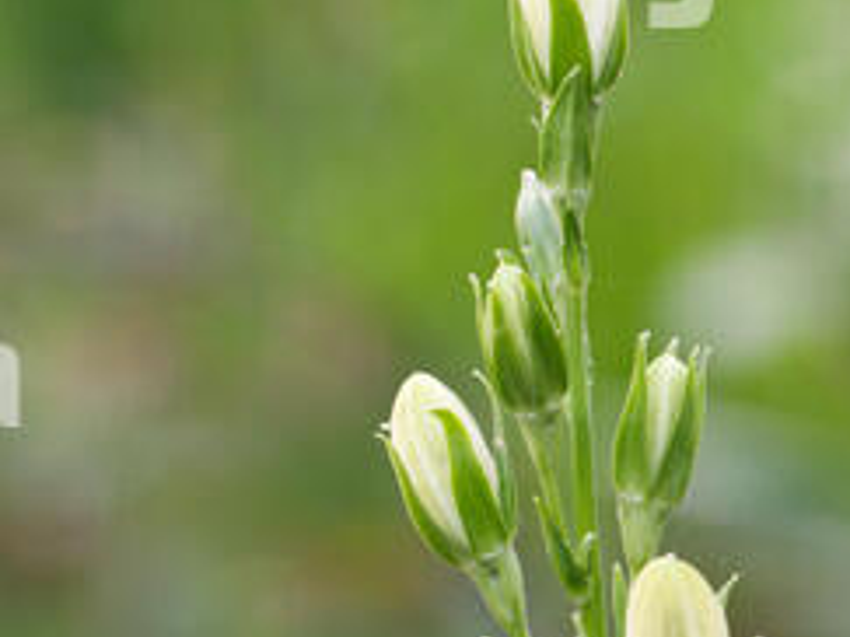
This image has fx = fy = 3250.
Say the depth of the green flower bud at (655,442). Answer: From the viewpoint of this photo, the green flower bud at (655,442) is 333 mm away.
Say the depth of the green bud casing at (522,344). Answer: From the viewpoint of this photo, the green bud casing at (522,344) is 326 mm away.
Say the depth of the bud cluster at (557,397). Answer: From the viewpoint of this photo, the bud cluster at (557,397) is 330 mm away.
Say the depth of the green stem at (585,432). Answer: From the viewpoint of this photo, the green stem at (585,432) is 320 mm away.
